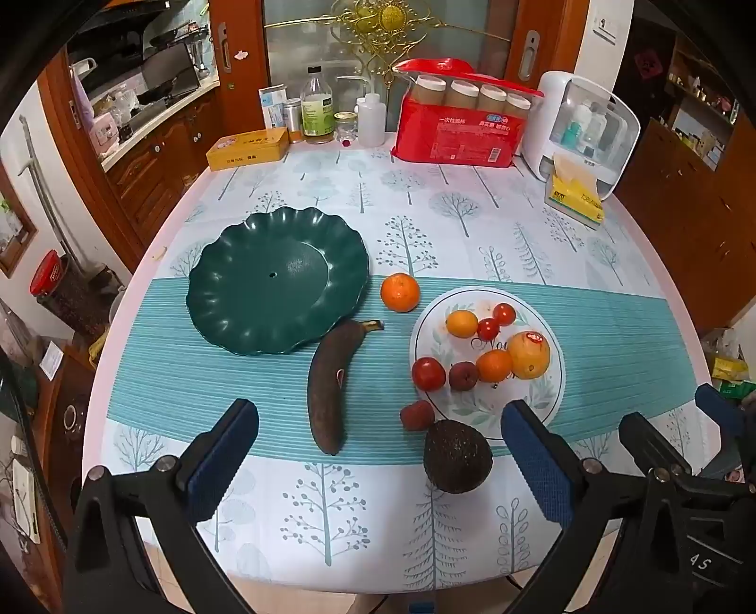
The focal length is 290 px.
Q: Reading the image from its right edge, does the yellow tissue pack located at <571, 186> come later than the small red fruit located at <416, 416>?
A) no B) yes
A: A
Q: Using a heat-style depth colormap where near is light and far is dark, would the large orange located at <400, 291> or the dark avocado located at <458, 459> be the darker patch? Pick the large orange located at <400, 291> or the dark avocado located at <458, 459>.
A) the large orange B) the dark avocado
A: A
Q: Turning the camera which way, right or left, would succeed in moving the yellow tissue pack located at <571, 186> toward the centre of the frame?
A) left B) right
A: B
